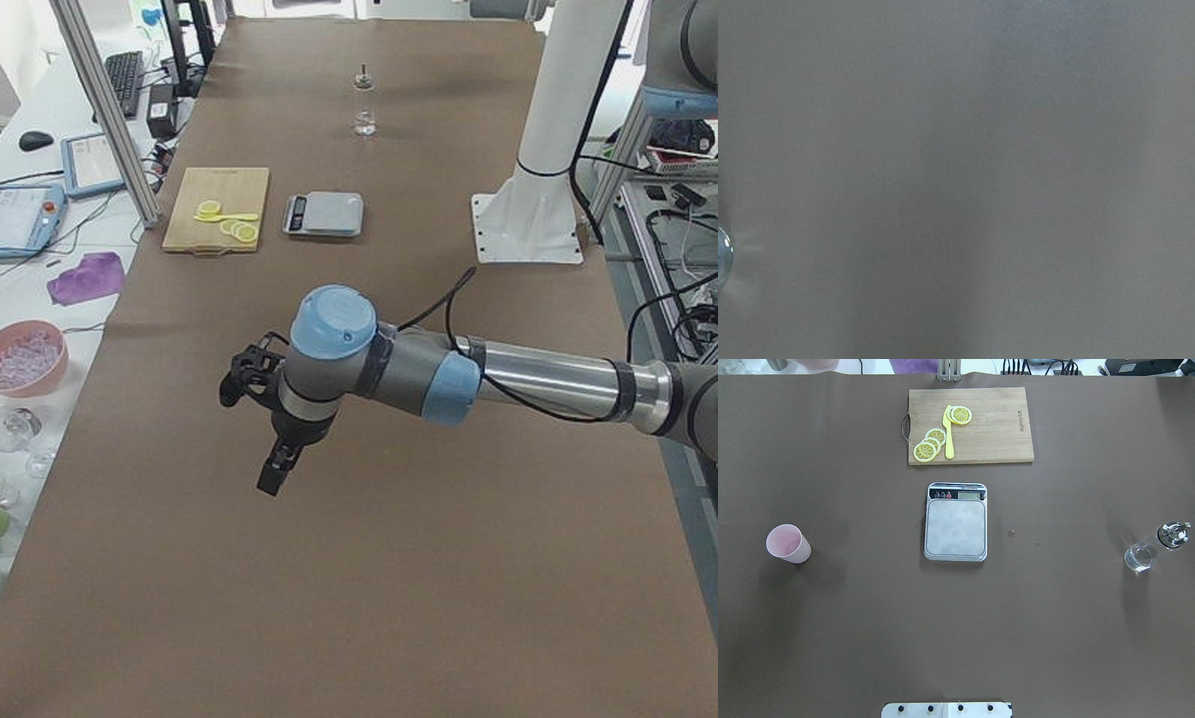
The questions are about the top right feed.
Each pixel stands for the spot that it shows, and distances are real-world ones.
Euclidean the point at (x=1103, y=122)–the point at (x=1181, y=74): 7.6 centimeters
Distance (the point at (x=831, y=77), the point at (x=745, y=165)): 10.0 centimeters
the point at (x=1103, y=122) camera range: 41.8 centimeters
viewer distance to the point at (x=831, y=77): 44.3 centimeters
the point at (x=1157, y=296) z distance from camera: 39.6 centimeters
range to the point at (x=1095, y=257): 40.5 centimeters
